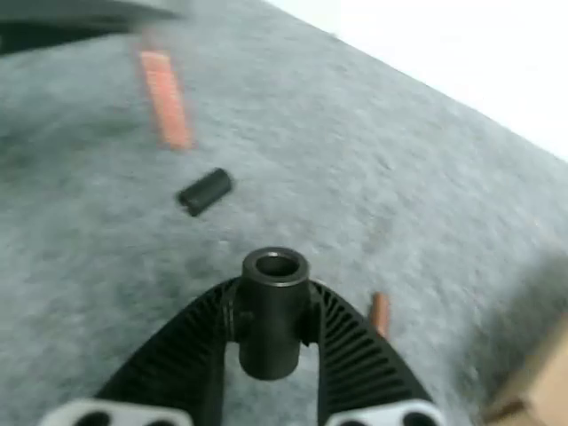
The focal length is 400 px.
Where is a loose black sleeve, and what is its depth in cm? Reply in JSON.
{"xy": [205, 190], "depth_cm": 23.8}
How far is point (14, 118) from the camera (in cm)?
25.6
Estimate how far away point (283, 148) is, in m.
0.303
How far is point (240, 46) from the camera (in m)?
0.392
